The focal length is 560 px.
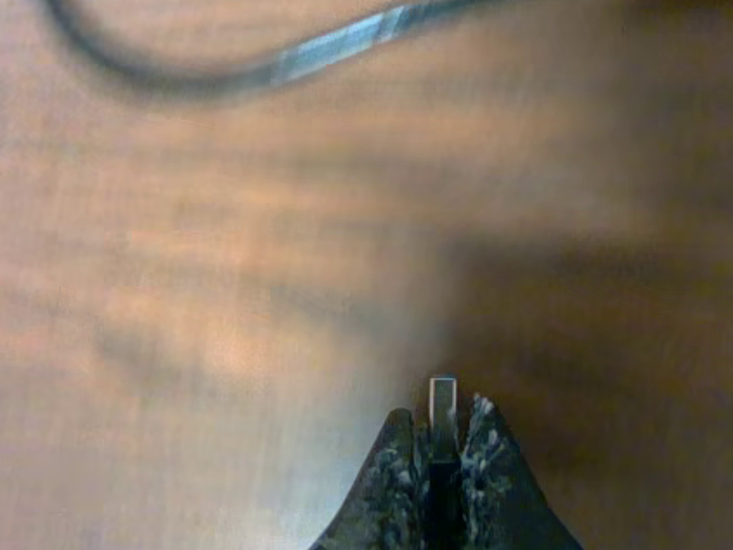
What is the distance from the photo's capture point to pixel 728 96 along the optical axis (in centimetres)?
8.8

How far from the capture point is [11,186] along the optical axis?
0.473ft

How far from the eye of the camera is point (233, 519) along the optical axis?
0.374 feet

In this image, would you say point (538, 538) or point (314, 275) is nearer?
point (538, 538)

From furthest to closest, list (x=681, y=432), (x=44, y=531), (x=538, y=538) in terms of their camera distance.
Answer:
(x=44, y=531) → (x=681, y=432) → (x=538, y=538)

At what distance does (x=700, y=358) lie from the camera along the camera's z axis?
0.086 metres

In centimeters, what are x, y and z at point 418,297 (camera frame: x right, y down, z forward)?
(1.0, 0.4, 10.5)

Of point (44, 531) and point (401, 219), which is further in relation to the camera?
point (44, 531)

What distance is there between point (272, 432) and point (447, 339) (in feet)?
0.130

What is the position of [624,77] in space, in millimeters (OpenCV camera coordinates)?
(46, -35, 95)

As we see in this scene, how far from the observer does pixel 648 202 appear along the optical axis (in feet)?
0.300

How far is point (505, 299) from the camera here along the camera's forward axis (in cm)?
9.9

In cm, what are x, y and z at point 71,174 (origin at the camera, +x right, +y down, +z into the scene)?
(-6.8, -2.3, 13.8)

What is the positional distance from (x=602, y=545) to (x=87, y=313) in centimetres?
11.5

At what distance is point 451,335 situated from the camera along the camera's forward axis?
102 mm

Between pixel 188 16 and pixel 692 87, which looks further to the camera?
pixel 188 16

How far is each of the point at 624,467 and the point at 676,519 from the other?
11mm

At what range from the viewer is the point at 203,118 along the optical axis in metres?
0.126

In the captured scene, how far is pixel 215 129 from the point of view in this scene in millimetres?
125

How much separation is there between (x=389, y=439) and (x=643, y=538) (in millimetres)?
45

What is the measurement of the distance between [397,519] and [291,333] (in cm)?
5.3

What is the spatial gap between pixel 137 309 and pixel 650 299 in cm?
10.3

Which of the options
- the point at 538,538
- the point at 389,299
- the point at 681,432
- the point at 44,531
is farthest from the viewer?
the point at 44,531
